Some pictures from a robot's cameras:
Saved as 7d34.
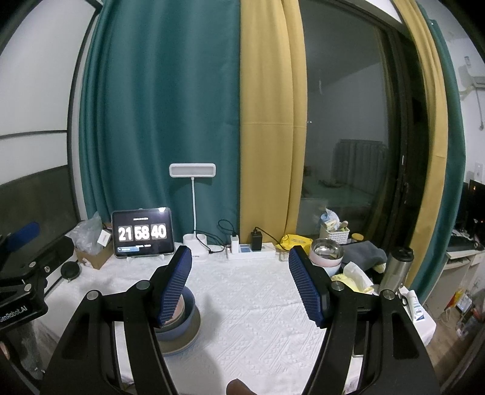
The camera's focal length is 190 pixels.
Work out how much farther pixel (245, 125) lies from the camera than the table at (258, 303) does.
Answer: by 13.0 cm
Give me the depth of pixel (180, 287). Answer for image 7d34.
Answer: About 9.4 cm.
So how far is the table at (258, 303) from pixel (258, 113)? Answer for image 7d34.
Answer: About 56.2 cm, straight-line.
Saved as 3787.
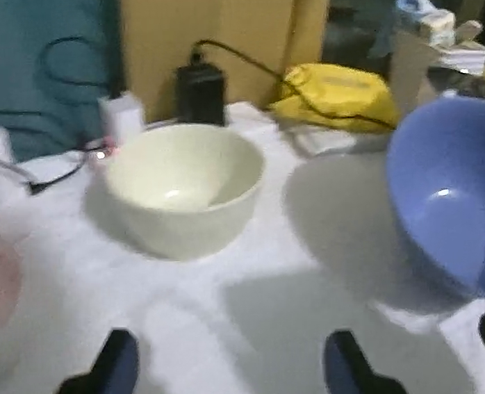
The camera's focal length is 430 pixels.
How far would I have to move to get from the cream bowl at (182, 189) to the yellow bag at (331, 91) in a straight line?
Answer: I get 19.1 cm.
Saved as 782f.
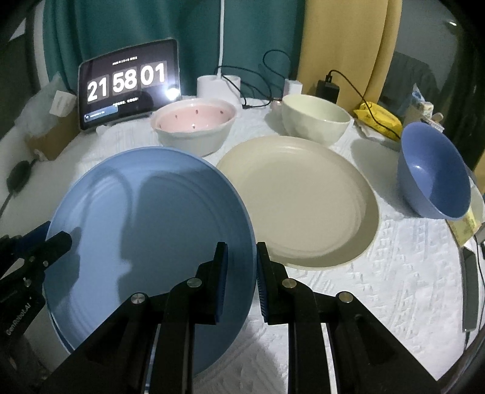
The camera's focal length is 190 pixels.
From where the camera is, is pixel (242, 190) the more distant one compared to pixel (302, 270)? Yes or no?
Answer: yes
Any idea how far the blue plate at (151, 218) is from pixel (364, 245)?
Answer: They're about 20.1 cm apart.
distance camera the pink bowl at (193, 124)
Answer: Close to 28.2 cm.
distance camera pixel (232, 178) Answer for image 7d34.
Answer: It's about 65.3 cm away.
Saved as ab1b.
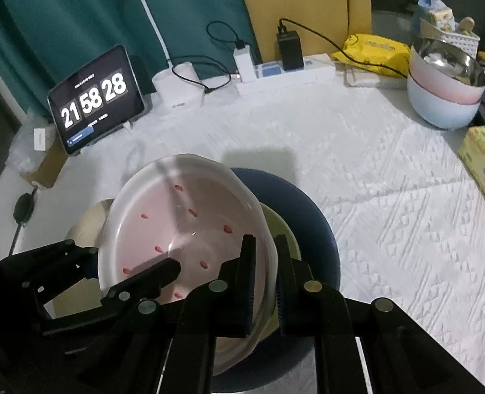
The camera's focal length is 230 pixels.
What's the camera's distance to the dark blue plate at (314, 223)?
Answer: I'd estimate 13.7 cm.
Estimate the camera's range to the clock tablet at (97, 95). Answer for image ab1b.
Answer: 38.7 cm or so.
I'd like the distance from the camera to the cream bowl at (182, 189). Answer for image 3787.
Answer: Approximately 37.0 cm.
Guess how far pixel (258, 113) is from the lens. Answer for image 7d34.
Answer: Around 54.7 cm.
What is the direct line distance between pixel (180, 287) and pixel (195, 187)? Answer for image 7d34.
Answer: Straight line: 54.8 cm.
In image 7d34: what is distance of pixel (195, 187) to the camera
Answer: I'd estimate 62.3 cm.
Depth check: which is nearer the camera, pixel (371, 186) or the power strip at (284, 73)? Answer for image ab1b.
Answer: Pixel (371, 186) is closest.
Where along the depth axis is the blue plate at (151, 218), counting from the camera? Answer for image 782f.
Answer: It's 15.3 cm away.
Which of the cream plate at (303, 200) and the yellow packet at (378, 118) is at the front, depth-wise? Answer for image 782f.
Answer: The cream plate is in front.
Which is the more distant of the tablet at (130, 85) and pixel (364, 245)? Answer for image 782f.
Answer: Looks like the tablet at (130, 85).
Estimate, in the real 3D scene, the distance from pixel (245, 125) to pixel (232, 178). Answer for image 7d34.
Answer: It comes to 19.1 cm.
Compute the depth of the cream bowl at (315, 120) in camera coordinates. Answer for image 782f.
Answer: Depth: 22.4 cm.
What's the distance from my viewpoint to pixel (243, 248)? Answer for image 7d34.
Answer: It's 66.5 cm away.
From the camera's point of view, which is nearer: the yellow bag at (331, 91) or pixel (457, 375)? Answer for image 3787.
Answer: Should be pixel (457, 375).
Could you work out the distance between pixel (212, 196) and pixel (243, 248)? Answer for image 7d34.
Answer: 22.2 cm or so.
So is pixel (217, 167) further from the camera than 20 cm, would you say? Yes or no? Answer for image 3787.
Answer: yes
